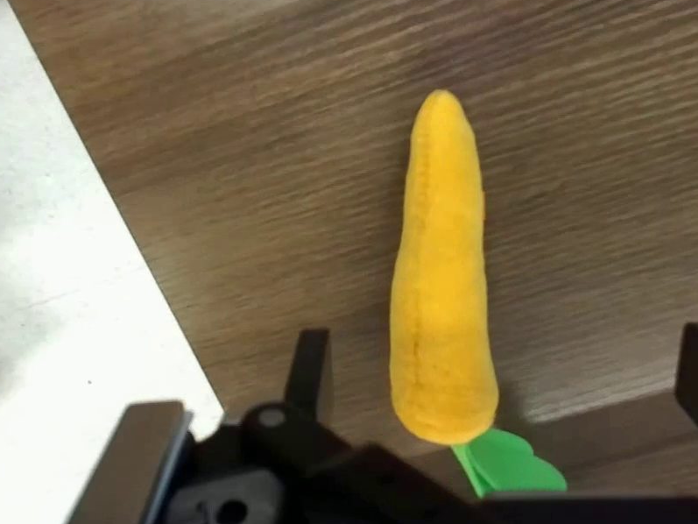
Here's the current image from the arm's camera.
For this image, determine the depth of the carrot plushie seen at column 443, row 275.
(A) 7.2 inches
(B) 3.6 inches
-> A
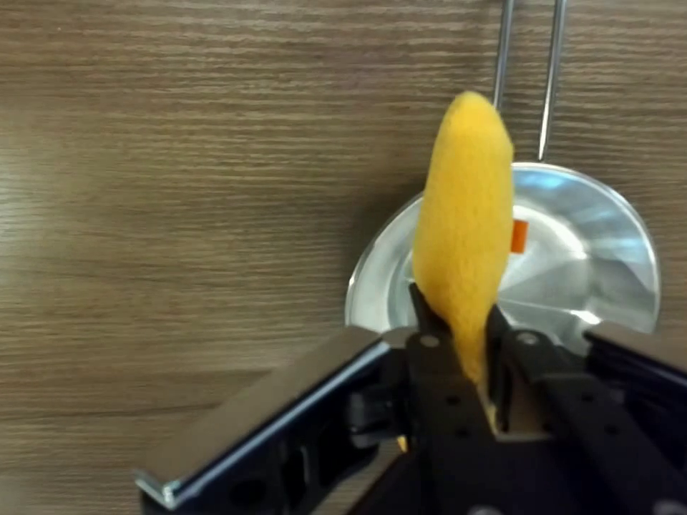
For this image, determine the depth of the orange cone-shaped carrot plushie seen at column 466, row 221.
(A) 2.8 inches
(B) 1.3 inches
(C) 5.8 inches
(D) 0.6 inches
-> C
